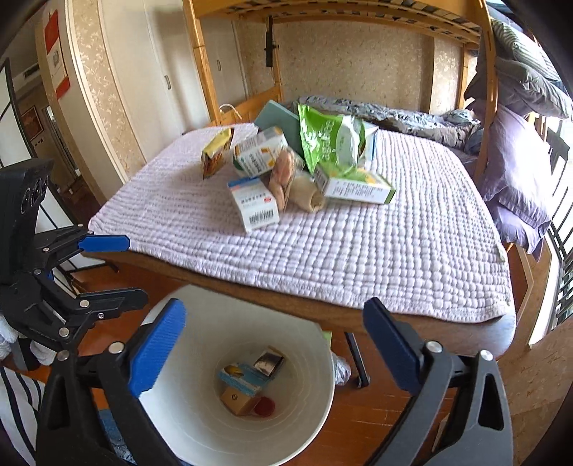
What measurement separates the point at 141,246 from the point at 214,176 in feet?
0.542

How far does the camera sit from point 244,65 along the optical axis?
6.613 feet

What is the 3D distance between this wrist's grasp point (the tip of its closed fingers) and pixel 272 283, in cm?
7.8

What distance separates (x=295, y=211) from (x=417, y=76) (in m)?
2.566

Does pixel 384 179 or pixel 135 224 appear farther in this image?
pixel 135 224

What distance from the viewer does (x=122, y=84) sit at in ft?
2.926

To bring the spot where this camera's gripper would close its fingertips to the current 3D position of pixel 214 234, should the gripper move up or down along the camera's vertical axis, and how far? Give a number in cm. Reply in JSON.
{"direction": "up", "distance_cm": 4.5}

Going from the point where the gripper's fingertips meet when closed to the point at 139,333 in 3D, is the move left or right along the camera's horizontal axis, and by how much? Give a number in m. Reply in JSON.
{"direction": "left", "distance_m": 0.059}

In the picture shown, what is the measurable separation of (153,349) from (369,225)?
0.238 m

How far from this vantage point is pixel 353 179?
235mm

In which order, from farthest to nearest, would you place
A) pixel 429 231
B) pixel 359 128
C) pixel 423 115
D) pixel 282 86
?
1. pixel 282 86
2. pixel 423 115
3. pixel 359 128
4. pixel 429 231

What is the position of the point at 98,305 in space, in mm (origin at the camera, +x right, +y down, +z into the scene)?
(-118, 42, 107)

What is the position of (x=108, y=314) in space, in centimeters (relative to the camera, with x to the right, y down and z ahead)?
(-11.1, 4.8, 11.0)

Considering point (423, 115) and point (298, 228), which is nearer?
point (298, 228)

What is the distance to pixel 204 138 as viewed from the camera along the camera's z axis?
1.618 ft

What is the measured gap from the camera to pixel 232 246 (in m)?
0.243

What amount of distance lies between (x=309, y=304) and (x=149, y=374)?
15.2 cm

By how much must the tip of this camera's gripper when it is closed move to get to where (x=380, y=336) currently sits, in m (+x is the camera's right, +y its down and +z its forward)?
(0.046, 0.007, -0.042)

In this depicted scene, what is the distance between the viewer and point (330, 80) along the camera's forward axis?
1.926 meters

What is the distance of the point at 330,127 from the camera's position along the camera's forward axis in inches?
10.18

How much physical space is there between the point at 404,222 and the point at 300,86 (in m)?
2.574

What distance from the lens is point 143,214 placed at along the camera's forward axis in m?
0.314

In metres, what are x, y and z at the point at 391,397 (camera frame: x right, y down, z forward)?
(0.514, 0.692, 0.704)

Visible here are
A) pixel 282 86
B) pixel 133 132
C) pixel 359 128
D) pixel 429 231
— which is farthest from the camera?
pixel 282 86

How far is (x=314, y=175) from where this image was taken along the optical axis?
0.254 meters

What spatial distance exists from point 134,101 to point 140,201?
4.410 feet

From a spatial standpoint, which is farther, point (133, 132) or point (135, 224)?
point (133, 132)
